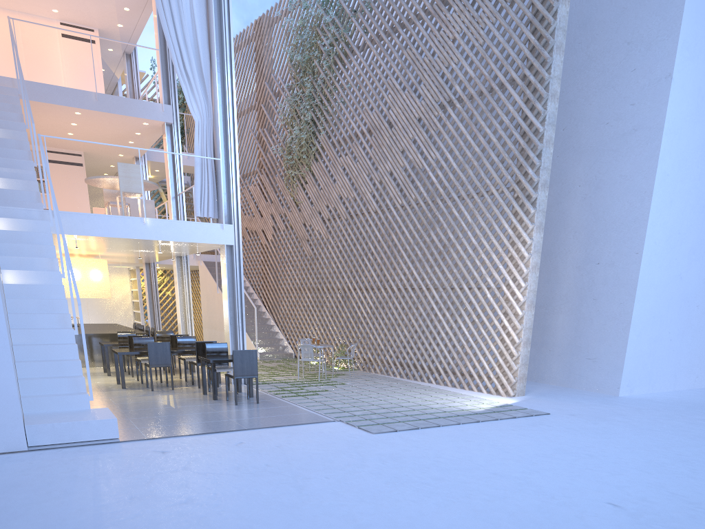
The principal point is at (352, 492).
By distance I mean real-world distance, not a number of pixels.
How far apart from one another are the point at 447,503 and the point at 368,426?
4.79 ft

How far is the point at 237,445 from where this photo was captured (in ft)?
10.6

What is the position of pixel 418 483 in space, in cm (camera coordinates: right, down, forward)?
(31, -4, 262)

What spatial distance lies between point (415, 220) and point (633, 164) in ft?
6.25

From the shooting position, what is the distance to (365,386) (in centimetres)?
545

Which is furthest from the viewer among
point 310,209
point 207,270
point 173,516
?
point 207,270

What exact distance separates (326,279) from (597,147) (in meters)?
3.16

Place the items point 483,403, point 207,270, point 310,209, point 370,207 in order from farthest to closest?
point 207,270
point 310,209
point 370,207
point 483,403

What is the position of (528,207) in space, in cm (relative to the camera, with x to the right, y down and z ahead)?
(140, -226, 450)

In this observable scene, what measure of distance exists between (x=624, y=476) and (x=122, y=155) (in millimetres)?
7856

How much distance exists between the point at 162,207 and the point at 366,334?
19.2 ft

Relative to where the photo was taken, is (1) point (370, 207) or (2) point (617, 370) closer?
(2) point (617, 370)

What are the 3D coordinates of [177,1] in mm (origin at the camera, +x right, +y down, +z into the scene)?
(-1358, -3817, 4409)

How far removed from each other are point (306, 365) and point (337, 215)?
1.75 m

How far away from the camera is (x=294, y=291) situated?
7535mm

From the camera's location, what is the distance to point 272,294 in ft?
26.3

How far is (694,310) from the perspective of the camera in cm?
536

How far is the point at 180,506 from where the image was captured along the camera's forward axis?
2.28m

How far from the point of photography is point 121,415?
394 cm

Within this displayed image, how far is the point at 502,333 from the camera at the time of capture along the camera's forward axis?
4.92 metres

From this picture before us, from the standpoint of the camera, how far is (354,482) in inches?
103

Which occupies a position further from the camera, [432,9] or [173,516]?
[432,9]

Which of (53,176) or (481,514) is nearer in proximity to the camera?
(481,514)
